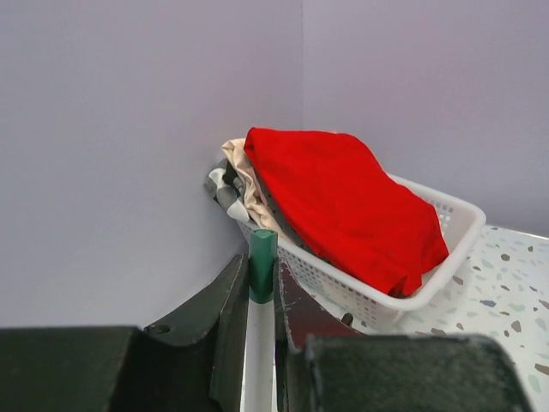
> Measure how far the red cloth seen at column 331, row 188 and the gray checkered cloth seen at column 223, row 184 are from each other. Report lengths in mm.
163
